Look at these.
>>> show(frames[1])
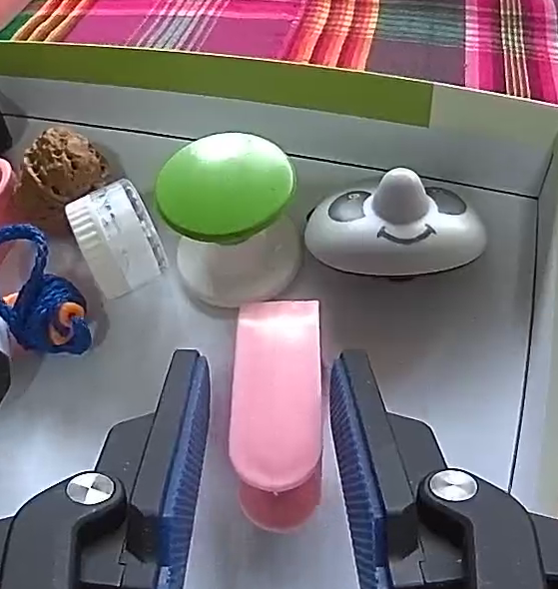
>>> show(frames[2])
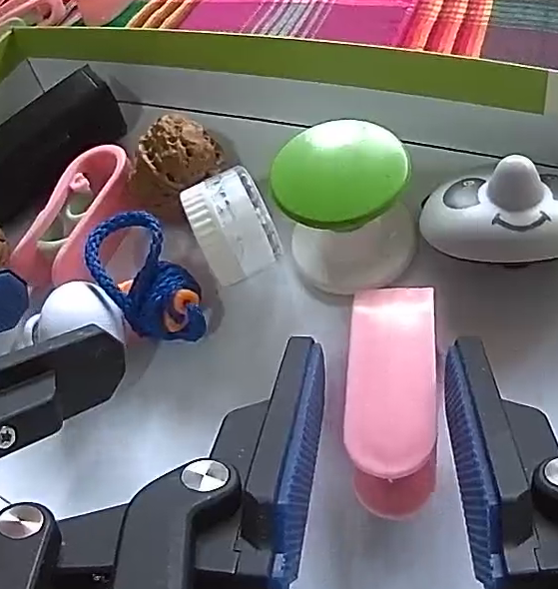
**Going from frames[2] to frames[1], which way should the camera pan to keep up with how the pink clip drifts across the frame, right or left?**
Left.

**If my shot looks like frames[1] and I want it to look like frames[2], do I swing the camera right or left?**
Left.

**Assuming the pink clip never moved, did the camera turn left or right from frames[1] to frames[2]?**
Left.

